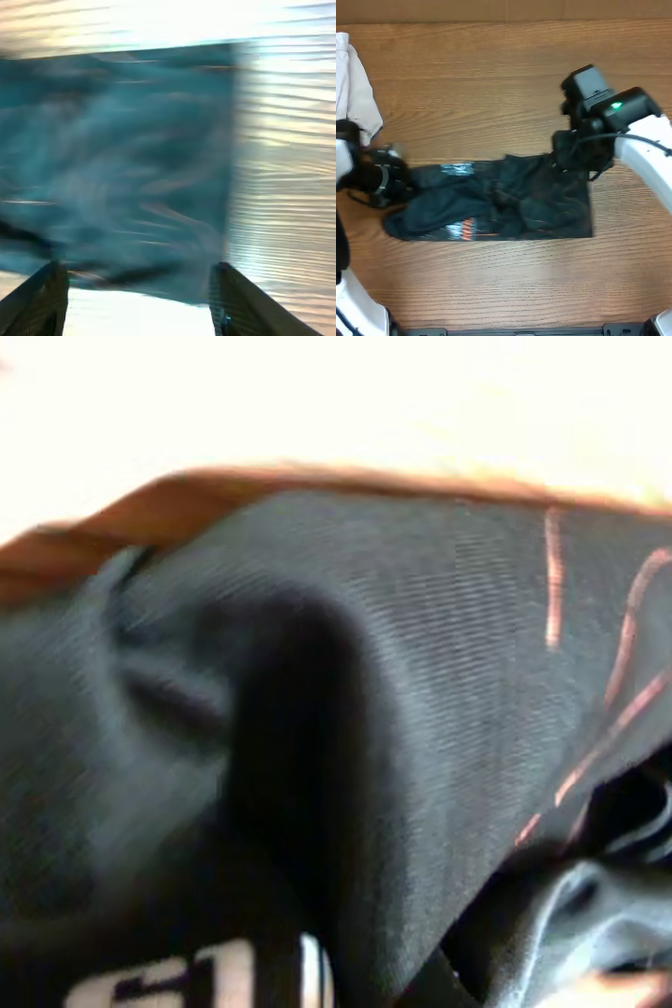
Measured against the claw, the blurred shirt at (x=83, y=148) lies left.
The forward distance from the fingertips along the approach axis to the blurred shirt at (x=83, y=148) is 6 inches.
